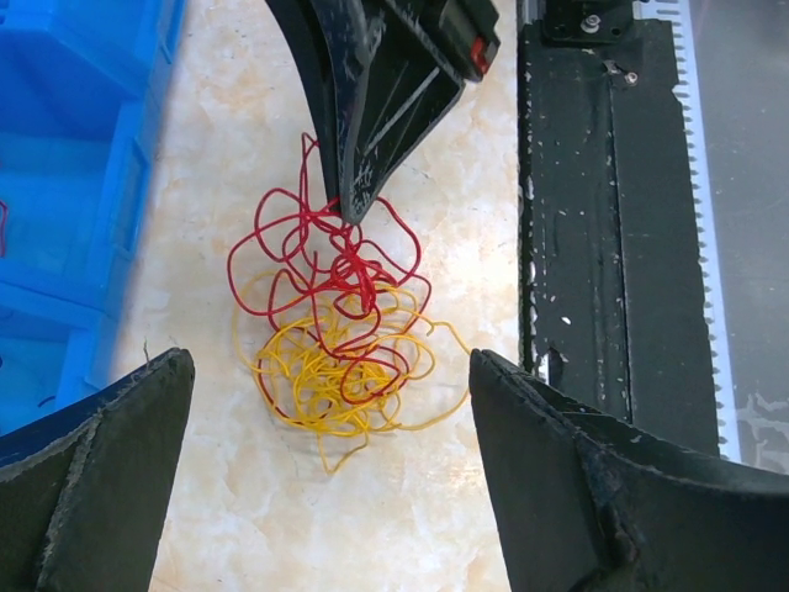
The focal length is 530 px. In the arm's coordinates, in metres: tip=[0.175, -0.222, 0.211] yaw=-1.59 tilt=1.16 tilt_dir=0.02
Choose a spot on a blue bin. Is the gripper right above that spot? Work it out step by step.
Blue bin: at (53, 67)
Where the gripper would land: (355, 415)
Offset right in the picture ≈ -0.177 m
Offset up in the picture ≈ 0.199 m
Picture right, in the arm's axes = (cos(yaw), sin(yaw)) = (cos(-1.59), sin(-1.59)) = (-0.019, -1.000)
Picture up, in the arm's axes = (-sin(yaw), cos(yaw)) = (1.000, -0.019)
Move = offset right * picture right + offset up * picture up = -0.177 * (-0.019, -1.000) + 0.199 * (1.000, -0.019) = (0.202, 0.173) m
Target = tip + move = (0.175, -0.222) + (0.202, 0.173) = (0.377, -0.049) m
Distance to move = sqrt(0.202^2 + 0.173^2) = 0.266 m
Lined up (within 0.02 m)? 0.266 >= 0.02, so no
